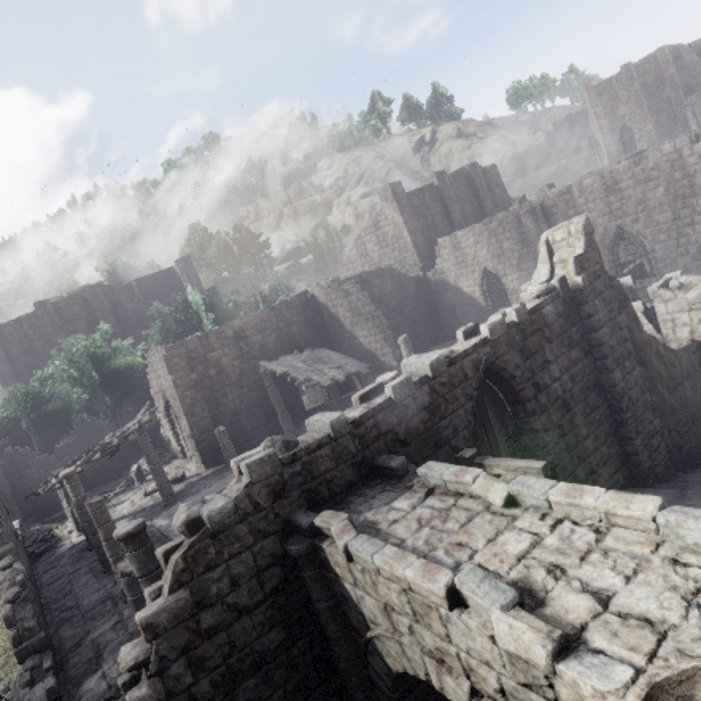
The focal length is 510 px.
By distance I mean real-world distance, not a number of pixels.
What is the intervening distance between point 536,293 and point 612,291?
2.38 metres

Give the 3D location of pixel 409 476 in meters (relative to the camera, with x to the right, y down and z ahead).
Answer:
(0.91, 2.02, 8.32)

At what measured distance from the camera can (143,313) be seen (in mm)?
46514

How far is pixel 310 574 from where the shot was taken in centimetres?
748

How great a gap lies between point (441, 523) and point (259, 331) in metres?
24.2

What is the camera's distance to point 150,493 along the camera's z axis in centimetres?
2584

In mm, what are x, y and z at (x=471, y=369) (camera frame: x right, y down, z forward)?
(2379, 381, 10487)

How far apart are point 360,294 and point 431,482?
71.2 feet

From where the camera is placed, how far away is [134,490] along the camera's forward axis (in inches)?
1106

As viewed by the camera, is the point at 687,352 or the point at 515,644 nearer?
the point at 515,644

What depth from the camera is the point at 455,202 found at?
4045 cm

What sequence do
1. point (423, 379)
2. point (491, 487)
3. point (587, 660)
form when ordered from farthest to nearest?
point (423, 379)
point (491, 487)
point (587, 660)

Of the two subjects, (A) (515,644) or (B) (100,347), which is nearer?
(A) (515,644)

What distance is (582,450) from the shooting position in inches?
493

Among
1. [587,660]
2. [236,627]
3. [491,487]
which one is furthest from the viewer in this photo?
[236,627]

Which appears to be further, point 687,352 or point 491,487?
point 687,352

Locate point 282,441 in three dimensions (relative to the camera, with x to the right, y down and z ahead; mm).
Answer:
(-1121, 1451, 8091)

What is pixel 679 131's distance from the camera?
250ft

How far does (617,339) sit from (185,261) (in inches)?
1854

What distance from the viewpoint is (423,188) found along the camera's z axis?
39.1 meters

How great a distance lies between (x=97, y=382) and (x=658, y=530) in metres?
38.8

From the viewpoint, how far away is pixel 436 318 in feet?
123

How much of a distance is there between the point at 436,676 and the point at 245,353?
80.3 feet
